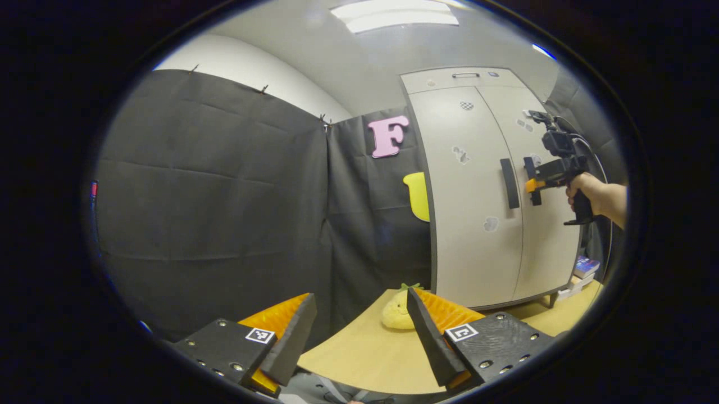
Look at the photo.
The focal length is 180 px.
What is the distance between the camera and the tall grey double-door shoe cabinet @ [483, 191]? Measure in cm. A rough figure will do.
About 41 centimeters.
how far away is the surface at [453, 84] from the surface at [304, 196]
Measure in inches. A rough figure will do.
About 40 inches.
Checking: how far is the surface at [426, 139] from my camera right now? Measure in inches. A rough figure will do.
About 20 inches.
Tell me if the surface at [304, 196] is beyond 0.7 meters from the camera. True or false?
True.
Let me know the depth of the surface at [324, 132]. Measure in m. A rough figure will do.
About 1.40 meters.
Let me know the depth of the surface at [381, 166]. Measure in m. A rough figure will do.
About 1.19 meters.
